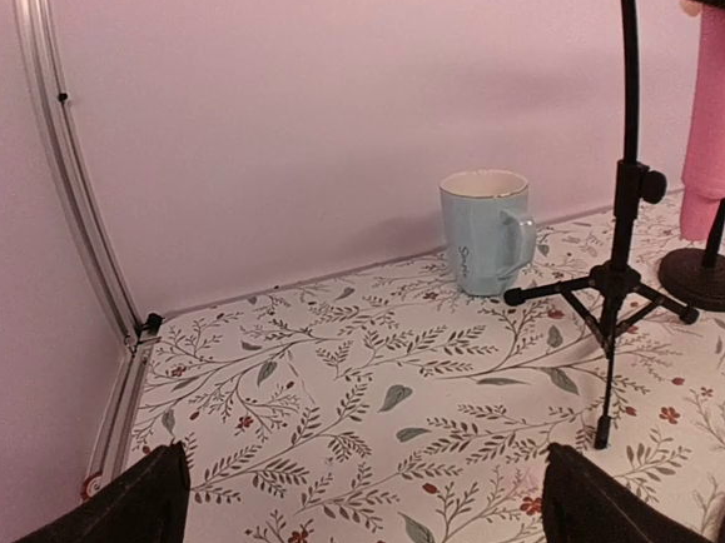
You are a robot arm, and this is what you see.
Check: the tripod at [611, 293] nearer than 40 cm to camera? yes
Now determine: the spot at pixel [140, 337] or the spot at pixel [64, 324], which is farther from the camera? spot at pixel [140, 337]
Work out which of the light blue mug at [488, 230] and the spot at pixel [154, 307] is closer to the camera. light blue mug at [488, 230]
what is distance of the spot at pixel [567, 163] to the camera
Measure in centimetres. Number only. 55.7
